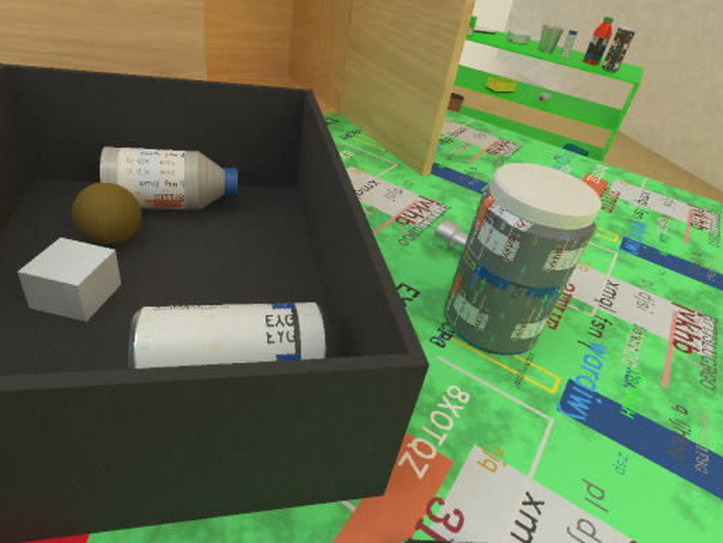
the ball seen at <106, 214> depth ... 422 mm
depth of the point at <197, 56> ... 558 mm
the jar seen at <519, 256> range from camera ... 363 mm
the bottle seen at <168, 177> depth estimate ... 480 mm
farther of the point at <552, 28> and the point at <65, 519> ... the point at <552, 28>
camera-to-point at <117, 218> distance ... 427 mm
